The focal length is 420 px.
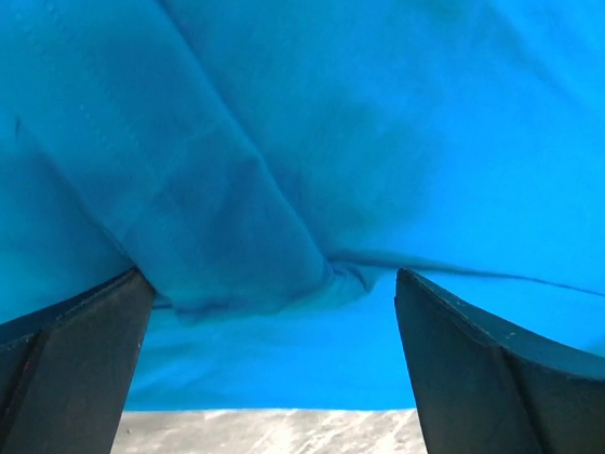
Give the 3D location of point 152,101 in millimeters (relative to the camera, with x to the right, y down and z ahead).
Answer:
(-42, -36, 118)

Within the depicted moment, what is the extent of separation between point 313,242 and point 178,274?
0.174 feet

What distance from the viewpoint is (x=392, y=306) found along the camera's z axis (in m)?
0.211

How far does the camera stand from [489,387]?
79 mm

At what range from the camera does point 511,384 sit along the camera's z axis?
0.234ft

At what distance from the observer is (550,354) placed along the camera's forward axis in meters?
0.076

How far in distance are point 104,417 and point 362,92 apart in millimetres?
123

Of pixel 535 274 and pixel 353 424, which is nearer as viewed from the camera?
pixel 535 274

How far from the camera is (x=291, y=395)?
9.11 inches

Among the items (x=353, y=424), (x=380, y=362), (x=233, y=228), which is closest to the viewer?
(x=233, y=228)

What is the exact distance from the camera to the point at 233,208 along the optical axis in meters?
0.145

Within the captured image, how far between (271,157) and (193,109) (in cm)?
3.1

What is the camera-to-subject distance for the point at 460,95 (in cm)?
15.5

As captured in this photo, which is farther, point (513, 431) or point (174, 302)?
point (174, 302)

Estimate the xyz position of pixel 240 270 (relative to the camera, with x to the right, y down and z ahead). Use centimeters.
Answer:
(-2.3, 1.6, 15.7)

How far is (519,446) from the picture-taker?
0.229 feet

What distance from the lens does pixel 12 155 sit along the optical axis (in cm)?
11.4

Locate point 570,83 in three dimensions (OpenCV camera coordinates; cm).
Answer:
(10.8, -5.8, 17.2)

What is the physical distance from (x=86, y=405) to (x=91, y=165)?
6.6 cm

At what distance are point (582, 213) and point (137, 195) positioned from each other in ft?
0.758

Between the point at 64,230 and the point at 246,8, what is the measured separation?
87 mm

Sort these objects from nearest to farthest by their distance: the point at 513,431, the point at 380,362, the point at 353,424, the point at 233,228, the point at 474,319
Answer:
the point at 513,431, the point at 474,319, the point at 233,228, the point at 380,362, the point at 353,424
